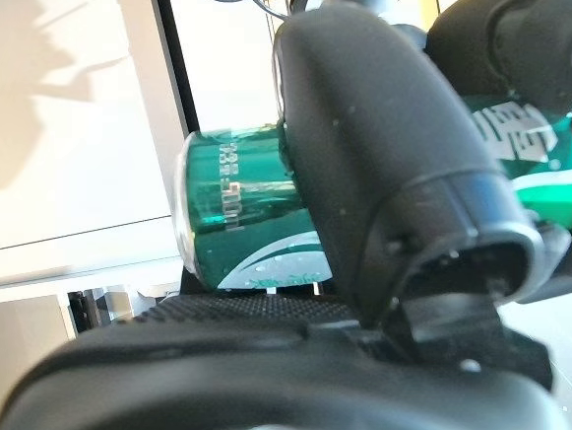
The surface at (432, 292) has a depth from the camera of 5.7 cm.
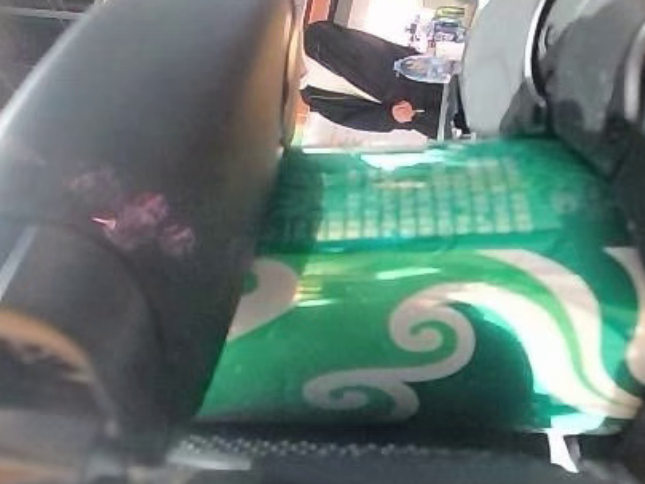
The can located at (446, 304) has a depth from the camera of 7.9 cm.
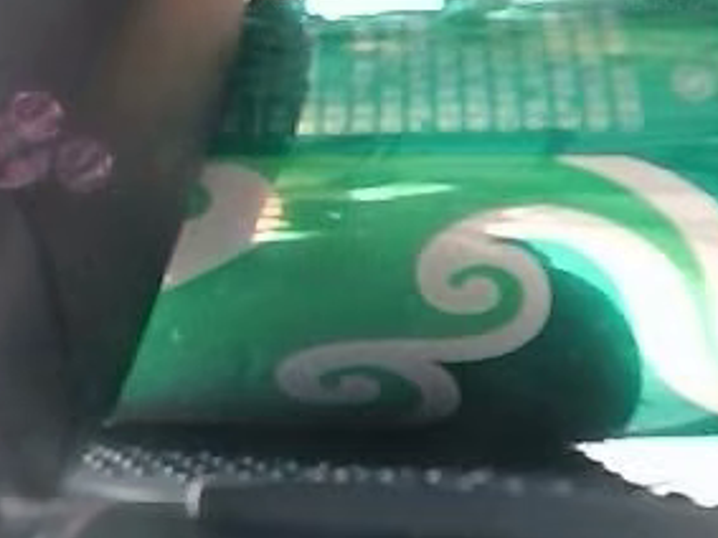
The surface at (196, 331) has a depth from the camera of 7.8 cm.
